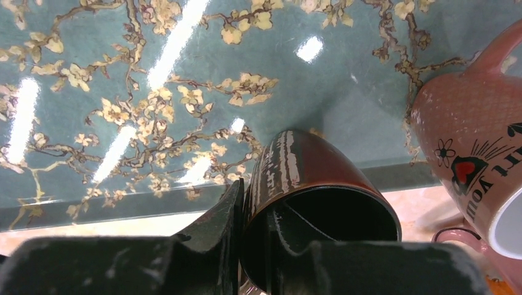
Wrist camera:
> If the small pink cup at x=508, y=265 and the mug at x=466, y=110 were towed in a line straight toward the camera, would the small pink cup at x=508, y=265 be in front?
Options: yes | no
no
> Relative to the small pink cup at x=508, y=265, does the mug at x=466, y=110 belong to the background or the foreground of the shot?
Options: the foreground | the background
the foreground
